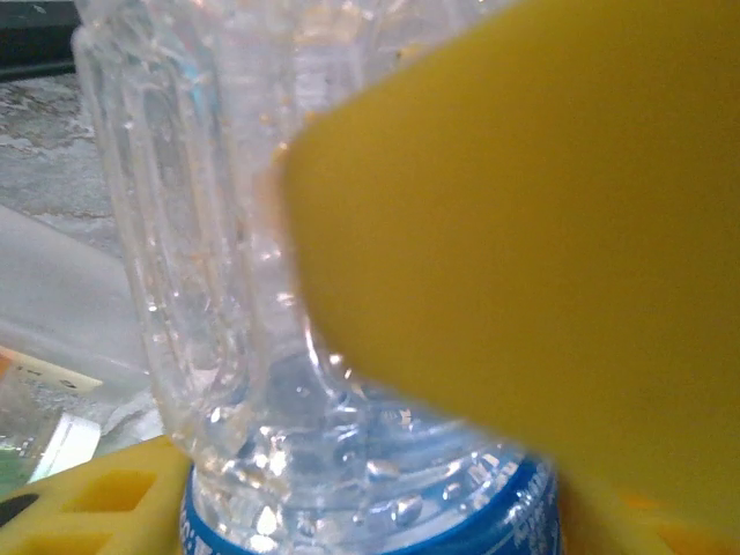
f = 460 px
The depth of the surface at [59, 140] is 0.270 meters.
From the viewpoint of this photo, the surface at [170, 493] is 0.065 meters away.
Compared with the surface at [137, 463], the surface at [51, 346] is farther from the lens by 0.113 meters.
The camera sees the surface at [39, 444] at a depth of 0.182 meters.
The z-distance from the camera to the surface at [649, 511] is 0.061 meters.
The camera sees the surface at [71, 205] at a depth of 0.259 meters.
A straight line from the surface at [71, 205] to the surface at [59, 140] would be 0.045 meters long.
